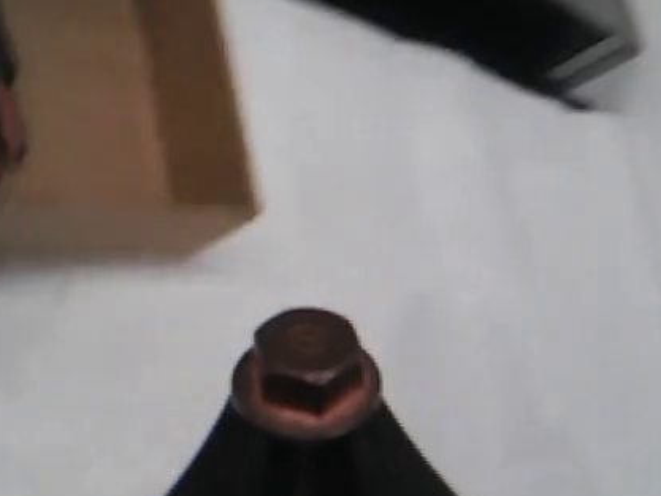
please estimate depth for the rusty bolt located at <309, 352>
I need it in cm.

9.4 cm.

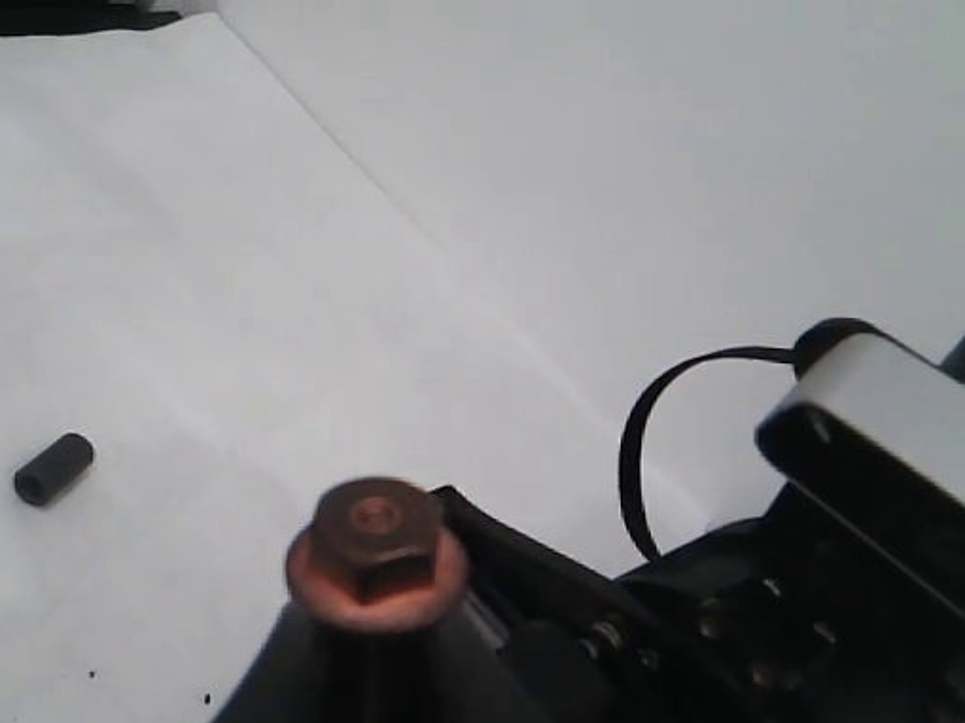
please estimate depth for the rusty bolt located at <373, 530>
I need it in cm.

9.4 cm.

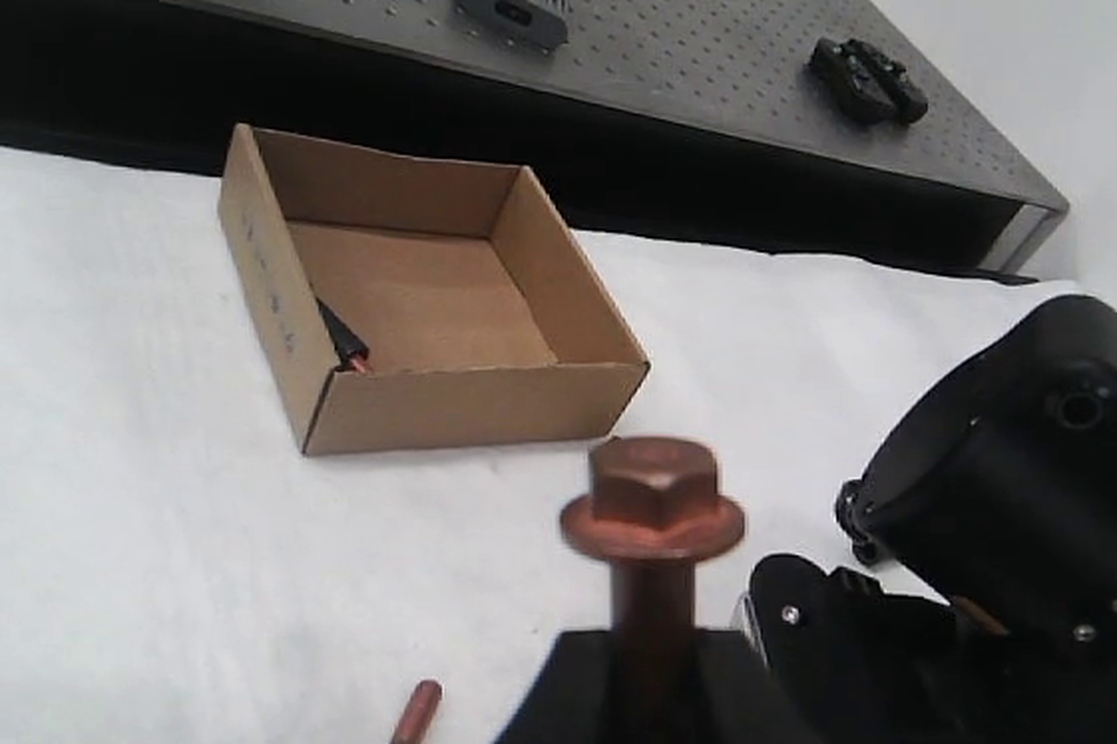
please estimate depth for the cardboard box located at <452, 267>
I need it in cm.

51.2 cm.

